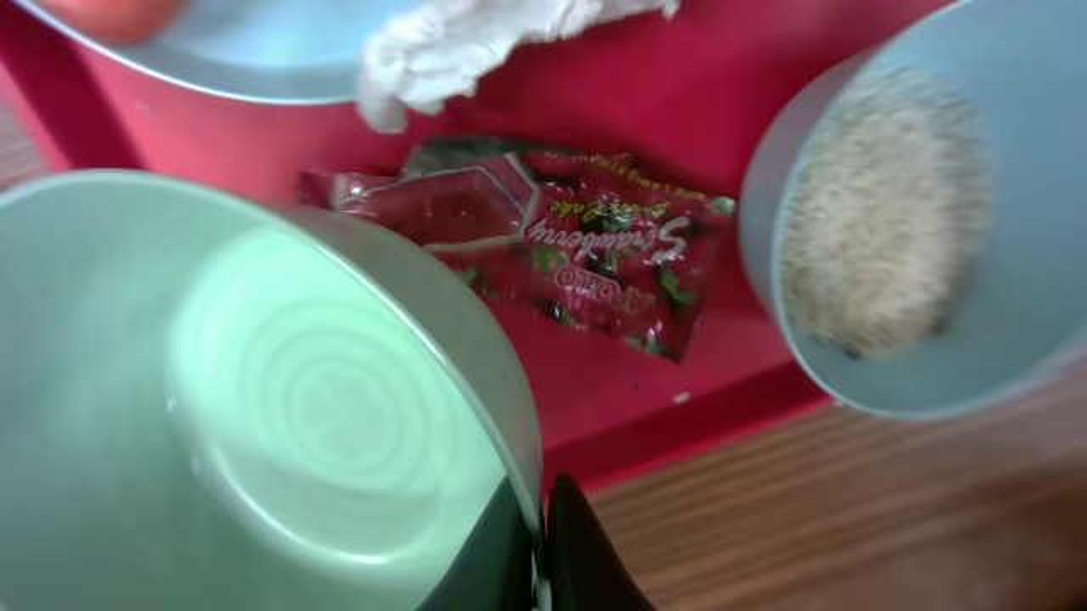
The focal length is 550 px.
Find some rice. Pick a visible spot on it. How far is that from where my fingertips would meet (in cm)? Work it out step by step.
Where the fingertips would meet: at (539, 501), depth ≈ 9.5 cm
Rice: at (892, 194), depth ≈ 17.8 cm
Forward = object depth - fingertip depth = 17.8 - 9.5 = 8.3 cm
Right of the fingertips ≈ 11.4 cm
Down from the fingertips ≈ -7.0 cm
Straight-line distance = √(forward² + right² + down²) = √(8.3² + 11.4² + (-7.0)²) = 15.7 cm
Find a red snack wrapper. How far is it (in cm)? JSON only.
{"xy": [574, 238], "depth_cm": 18.3}
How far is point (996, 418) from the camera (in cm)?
23.9
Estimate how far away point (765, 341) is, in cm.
21.0
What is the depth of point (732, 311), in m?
0.20
